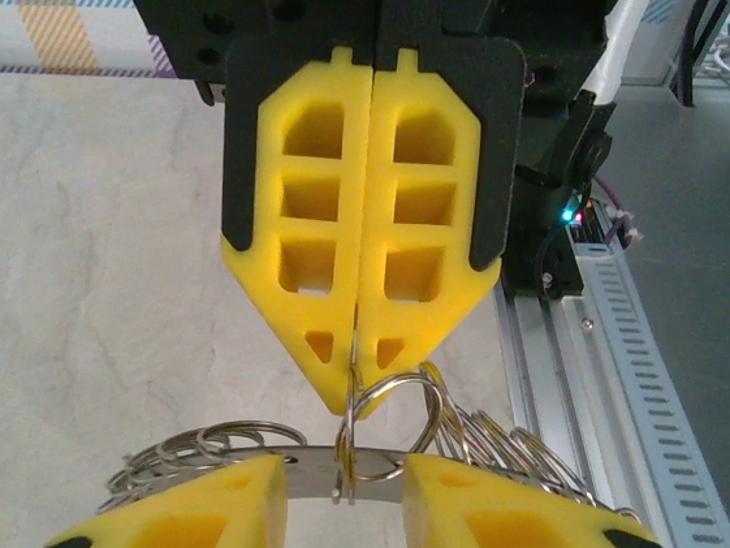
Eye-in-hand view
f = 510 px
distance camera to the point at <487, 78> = 3.5 in.
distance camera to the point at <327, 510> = 13.0 in.
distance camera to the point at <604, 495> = 13.6 in.
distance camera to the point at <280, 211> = 3.5 in.
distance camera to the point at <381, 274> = 3.5 in.
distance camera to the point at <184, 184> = 21.8 in.
